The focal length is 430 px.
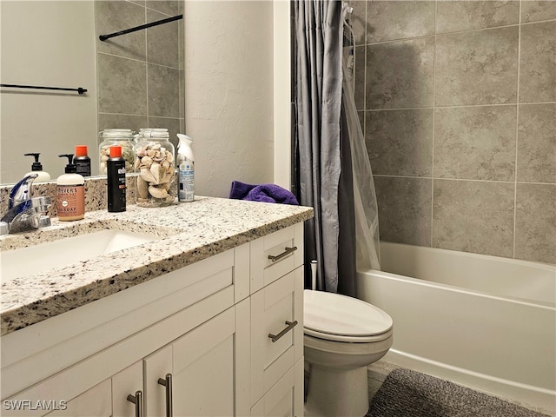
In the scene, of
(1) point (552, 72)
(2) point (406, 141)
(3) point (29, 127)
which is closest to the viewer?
(3) point (29, 127)

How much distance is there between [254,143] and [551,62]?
1.65m

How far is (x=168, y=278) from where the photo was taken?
821 mm

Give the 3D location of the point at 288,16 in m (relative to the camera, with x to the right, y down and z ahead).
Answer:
(0.05, -0.95, 2.11)

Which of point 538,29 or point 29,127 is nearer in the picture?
point 29,127

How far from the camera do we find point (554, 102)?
2.29m

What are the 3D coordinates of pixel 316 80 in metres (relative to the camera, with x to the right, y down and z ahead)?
(0.18, -0.60, 2.02)

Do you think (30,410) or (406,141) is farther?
(406,141)

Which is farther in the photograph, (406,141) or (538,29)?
(406,141)

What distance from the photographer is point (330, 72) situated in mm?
1975

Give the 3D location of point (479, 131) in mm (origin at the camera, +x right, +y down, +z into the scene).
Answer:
(1178, -450, 2516)

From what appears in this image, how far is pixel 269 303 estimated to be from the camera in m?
1.14

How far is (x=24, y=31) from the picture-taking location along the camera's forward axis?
3.67 ft

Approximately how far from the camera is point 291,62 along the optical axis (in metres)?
2.13

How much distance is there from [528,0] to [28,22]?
2418 millimetres

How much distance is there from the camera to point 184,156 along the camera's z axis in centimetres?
148

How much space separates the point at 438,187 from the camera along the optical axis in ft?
8.77

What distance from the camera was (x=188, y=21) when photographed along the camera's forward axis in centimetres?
171

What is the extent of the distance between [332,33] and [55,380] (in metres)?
1.80

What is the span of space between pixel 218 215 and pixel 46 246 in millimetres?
435

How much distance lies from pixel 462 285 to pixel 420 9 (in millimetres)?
1692

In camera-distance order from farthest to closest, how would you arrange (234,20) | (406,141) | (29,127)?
(406,141) > (234,20) > (29,127)

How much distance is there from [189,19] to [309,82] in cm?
62
